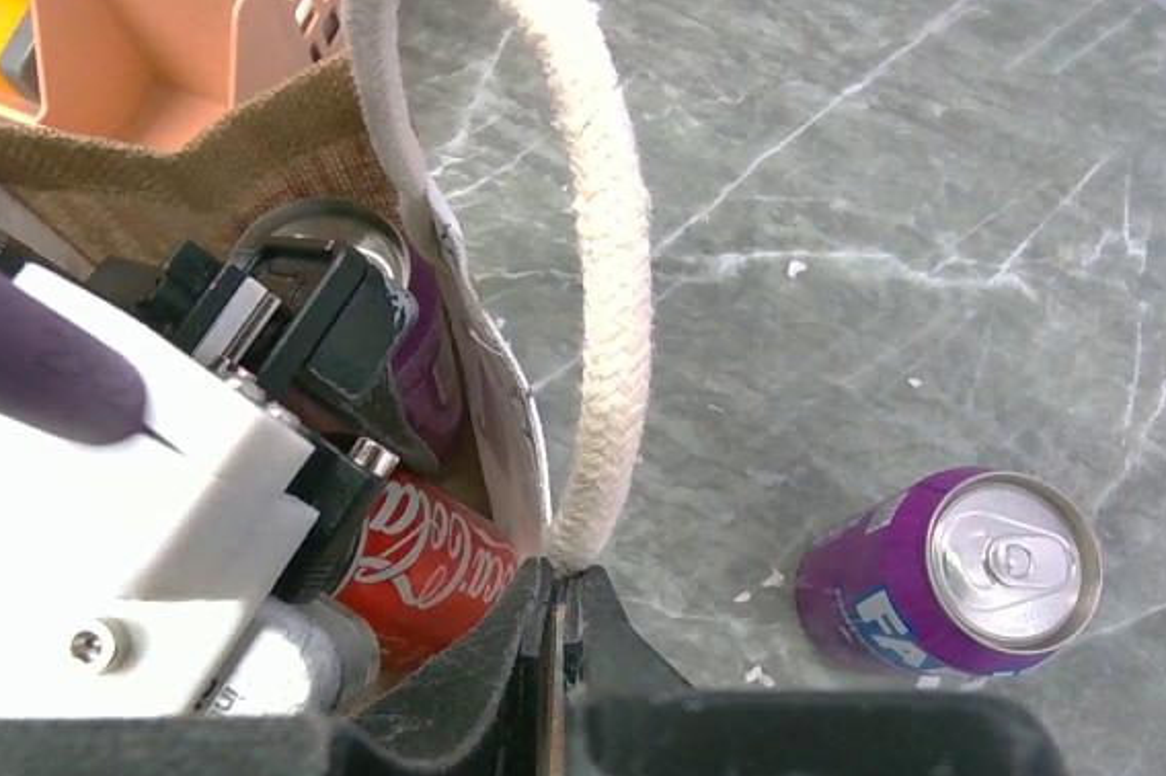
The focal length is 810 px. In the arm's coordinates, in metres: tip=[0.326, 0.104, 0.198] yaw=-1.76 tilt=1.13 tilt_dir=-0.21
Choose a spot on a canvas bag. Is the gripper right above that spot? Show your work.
Canvas bag: pixel (329, 132)
Spot straight below the gripper: (564, 633)
Gap right in the picture ~ -0.065 m
Gap up in the picture ~ 0.117 m
Picture right, in the arm's axes = (cos(yaw), sin(yaw)) = (cos(-1.76), sin(-1.76)) = (-0.188, -0.982)
Picture up, in the arm's axes = (-sin(yaw), cos(yaw)) = (0.982, -0.188)
Move = gap right * picture right + gap up * picture up = -0.065 * (-0.188, -0.982) + 0.117 * (0.982, -0.188) = (0.127, 0.042) m
New position = tip + move = (0.326, 0.104) + (0.127, 0.042) = (0.453, 0.146) m
Distance to move = sqrt(0.127**2 + 0.042**2) = 0.134 m
Lined up (within 0.02 m)? 0.134 >= 0.02, so no
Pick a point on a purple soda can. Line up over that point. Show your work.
Purple soda can: pixel (967, 573)
Spot straight below the gripper: (564, 633)
Gap right in the picture ~ 0.116 m
Gap up in the picture ~ 0.011 m
Picture right, in the arm's axes = (cos(yaw), sin(yaw)) = (cos(-1.76), sin(-1.76)) = (-0.188, -0.982)
Picture up, in the arm's axes = (-sin(yaw), cos(yaw)) = (0.982, -0.188)
Move = gap right * picture right + gap up * picture up = 0.116 * (-0.188, -0.982) + 0.011 * (0.982, -0.188) = (-0.011, -0.116) m
New position = tip + move = (0.326, 0.104) + (-0.011, -0.116) = (0.315, -0.012) m
Distance to move = sqrt((-0.011)**2 + (-0.116)**2) = 0.117 m
Lined up already (within 0.02 m)? 0.117 >= 0.02, so no
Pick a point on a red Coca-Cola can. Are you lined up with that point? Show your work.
Red Coca-Cola can: pixel (430, 567)
Spot straight below the gripper: (564, 633)
Gap right in the picture ~ -0.040 m
Gap up in the picture ~ 0.011 m
Picture right, in the arm's axes = (cos(yaw), sin(yaw)) = (cos(-1.76), sin(-1.76)) = (-0.188, -0.982)
Picture up, in the arm's axes = (-sin(yaw), cos(yaw)) = (0.982, -0.188)
Move = gap right * picture right + gap up * picture up = -0.040 * (-0.188, -0.982) + 0.011 * (0.982, -0.188) = (0.018, 0.037) m
New position = tip + move = (0.326, 0.104) + (0.018, 0.037) = (0.344, 0.141) m
Distance to move = sqrt(0.018**2 + 0.037**2) = 0.041 m
Lined up (within 0.02 m)? 0.041 >= 0.02, so no
